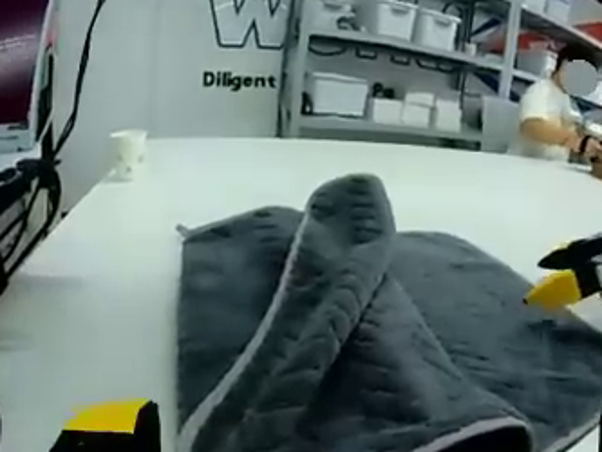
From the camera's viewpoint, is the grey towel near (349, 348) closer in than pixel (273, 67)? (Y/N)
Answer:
Y
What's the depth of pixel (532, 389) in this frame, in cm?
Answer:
Somewhere near 20.6 centimeters.
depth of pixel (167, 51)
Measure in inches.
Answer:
Its depth is about 93.7 inches.
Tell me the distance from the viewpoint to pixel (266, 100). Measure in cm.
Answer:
Approximately 271.5 centimeters.
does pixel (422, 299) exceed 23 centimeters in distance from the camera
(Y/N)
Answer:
Y
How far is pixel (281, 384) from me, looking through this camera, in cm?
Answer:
It's 17.9 centimeters away.
